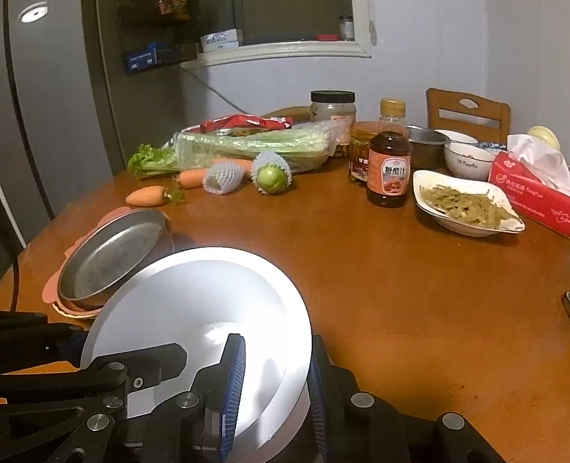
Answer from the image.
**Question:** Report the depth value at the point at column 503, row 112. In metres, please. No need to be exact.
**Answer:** That's 0.98 metres.

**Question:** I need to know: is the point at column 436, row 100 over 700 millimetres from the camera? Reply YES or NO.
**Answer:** YES

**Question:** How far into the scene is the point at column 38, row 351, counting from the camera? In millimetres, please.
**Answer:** Roughly 98 millimetres.

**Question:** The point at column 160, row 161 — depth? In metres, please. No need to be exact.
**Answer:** It's roughly 0.54 metres from the lens.

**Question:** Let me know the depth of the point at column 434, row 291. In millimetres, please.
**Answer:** 267 millimetres from the camera.

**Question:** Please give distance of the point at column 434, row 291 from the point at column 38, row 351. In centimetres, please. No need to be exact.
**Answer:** It comes to 32 centimetres.

